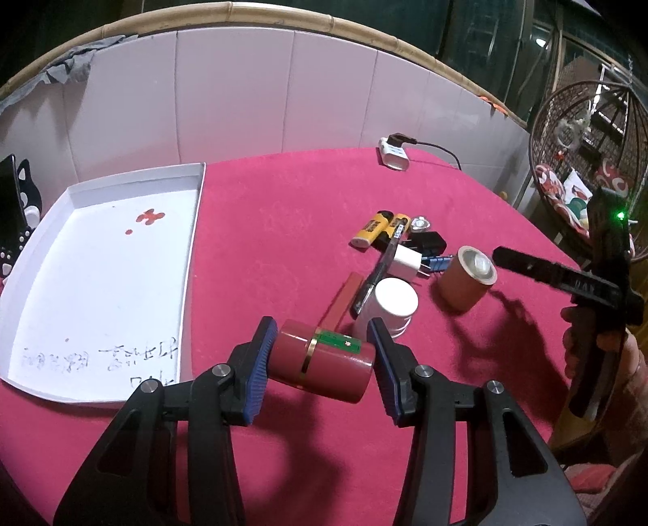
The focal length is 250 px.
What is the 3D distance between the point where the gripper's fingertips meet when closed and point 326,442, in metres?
0.08

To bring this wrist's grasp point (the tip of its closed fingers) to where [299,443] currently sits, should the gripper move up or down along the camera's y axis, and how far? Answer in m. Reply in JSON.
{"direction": "down", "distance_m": 0.080}

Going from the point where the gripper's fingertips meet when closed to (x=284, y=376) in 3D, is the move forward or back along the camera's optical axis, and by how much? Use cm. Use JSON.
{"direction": "back", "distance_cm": 3.8}

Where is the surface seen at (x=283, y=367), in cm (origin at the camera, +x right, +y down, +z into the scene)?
(-1.5, 4.0, 9.2)

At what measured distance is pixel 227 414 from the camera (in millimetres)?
62

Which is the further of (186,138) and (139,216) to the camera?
(186,138)

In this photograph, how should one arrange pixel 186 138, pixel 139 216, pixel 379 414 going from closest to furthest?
pixel 379 414
pixel 139 216
pixel 186 138

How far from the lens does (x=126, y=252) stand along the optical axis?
0.695 feet

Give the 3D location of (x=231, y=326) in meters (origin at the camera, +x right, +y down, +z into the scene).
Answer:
(-0.070, 0.048, 0.185)

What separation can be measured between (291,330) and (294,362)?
0.01 metres

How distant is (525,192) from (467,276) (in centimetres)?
187.7

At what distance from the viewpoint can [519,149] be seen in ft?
3.58

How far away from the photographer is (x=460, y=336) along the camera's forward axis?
0.679 ft

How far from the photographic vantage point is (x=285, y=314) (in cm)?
20.2

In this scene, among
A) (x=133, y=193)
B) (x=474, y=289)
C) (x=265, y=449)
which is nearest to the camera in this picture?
(x=265, y=449)

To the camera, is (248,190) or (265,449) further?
(248,190)

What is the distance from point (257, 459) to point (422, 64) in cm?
82.7

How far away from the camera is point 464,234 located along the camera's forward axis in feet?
1.09

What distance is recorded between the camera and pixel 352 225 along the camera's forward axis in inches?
11.93

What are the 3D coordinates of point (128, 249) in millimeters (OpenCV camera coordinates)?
(-212, -18, 216)

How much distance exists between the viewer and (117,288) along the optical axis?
0.18 metres

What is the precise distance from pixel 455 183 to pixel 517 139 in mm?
1168

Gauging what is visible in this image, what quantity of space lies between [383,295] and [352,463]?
0.12 metres

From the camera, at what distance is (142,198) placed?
0.28 meters

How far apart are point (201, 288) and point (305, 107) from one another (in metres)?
0.38

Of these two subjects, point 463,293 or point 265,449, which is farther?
point 463,293

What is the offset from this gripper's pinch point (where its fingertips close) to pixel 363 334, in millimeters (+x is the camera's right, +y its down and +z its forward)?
(31, 14, 42)
